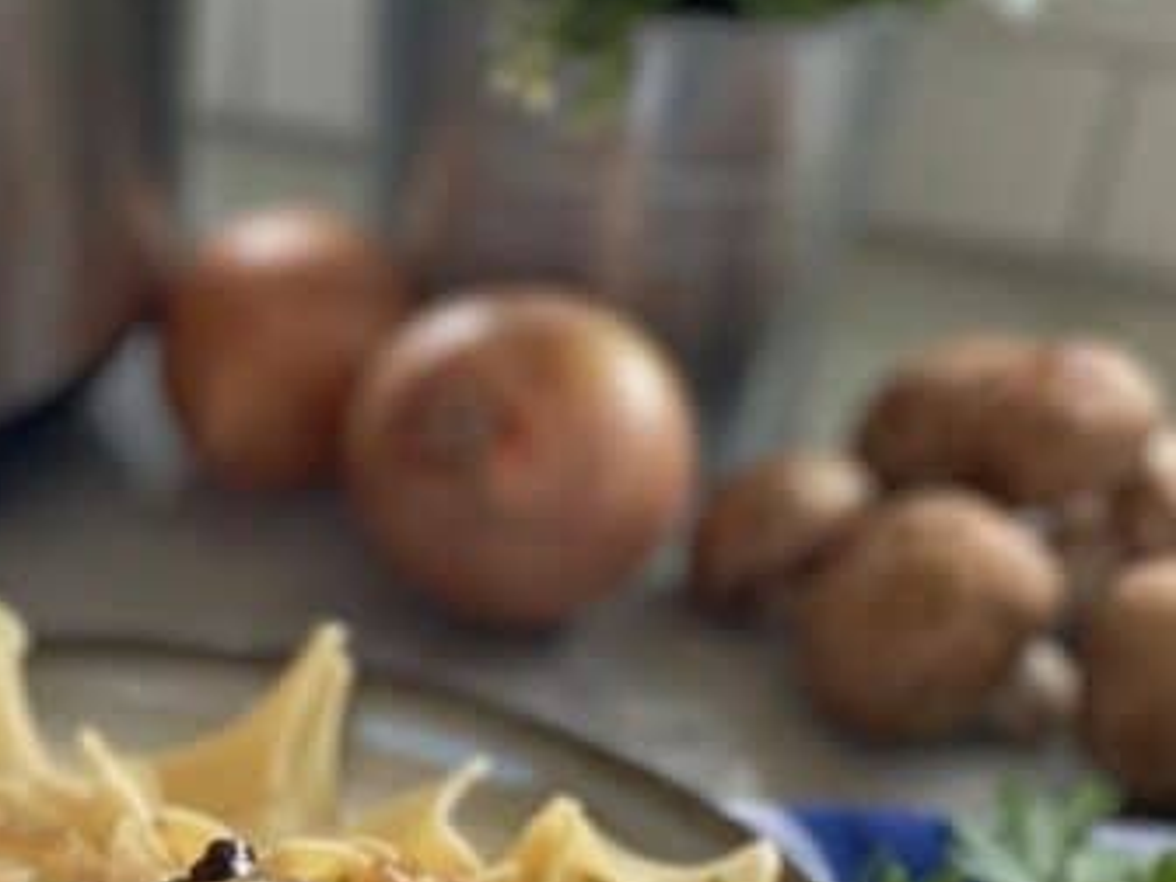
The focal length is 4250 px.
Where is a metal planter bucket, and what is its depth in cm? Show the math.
Position in the image: (638, 166)
Edges: (386, 103), (848, 222)
Span in the image = √((848 − 386)² + (222 − 103)²) = 477 px
True span ≈ 11.0 cm
Depth = focal length × true span / span in the image = 4250 × 11.0 / 477 = 98.0 cm
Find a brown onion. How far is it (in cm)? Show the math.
Position in the image: (519, 453)
Edges: (348, 474), (694, 435)
Span in the image = √((694 − 348)² + (474 − 435)²) = 348 px
True span ≈ 7.6 cm
Depth = focal length × true span / span in the image = 4250 × 7.6 / 348 = 92.8 cm
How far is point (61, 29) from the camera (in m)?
0.900
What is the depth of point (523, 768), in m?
0.802
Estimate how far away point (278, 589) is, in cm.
98.5
